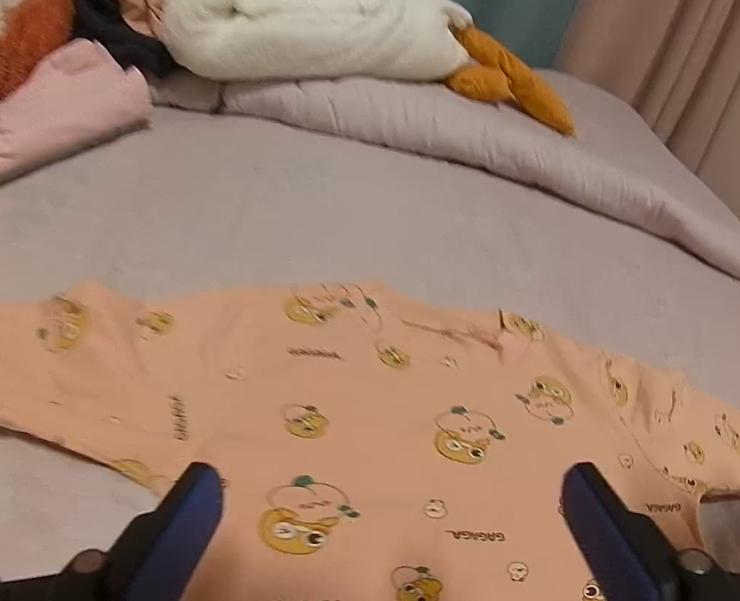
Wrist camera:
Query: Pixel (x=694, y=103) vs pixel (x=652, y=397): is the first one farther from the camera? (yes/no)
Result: Yes.
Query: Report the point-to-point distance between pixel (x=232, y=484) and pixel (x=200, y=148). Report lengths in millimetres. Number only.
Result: 419
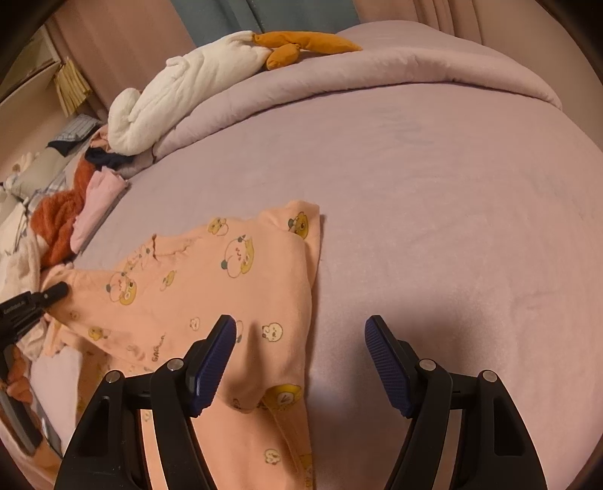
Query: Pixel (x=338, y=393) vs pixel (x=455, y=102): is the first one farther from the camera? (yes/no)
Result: No.
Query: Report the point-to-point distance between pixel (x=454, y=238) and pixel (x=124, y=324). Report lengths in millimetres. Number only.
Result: 349
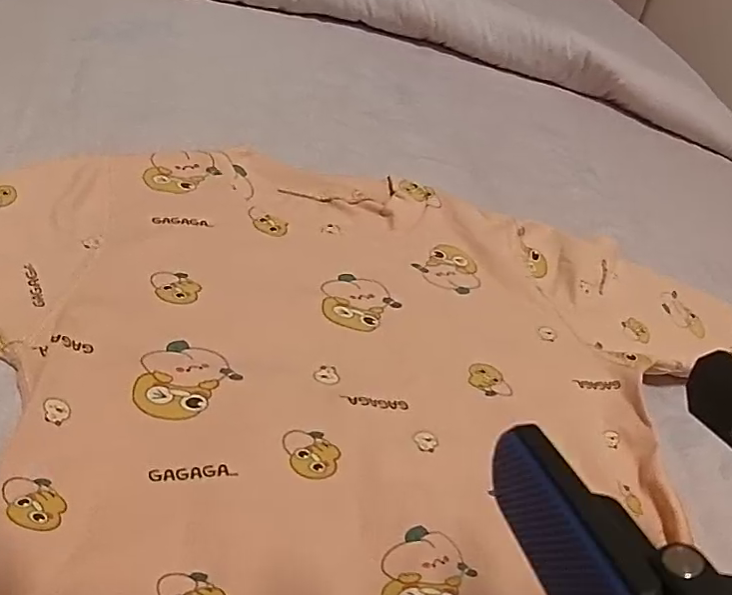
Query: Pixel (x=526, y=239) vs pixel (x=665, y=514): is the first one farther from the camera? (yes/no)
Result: Yes.
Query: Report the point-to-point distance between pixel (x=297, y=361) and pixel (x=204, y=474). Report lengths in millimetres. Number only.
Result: 80
